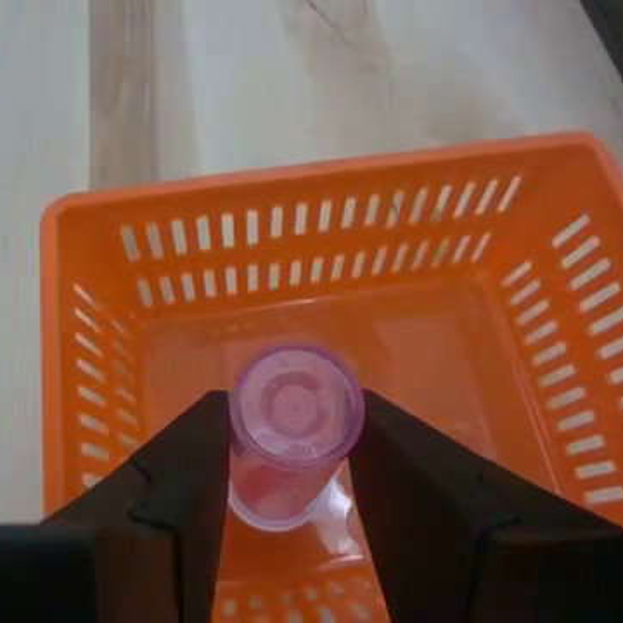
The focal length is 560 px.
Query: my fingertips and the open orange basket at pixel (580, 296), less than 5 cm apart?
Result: no
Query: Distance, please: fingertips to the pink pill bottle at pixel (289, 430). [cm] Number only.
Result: 1.5
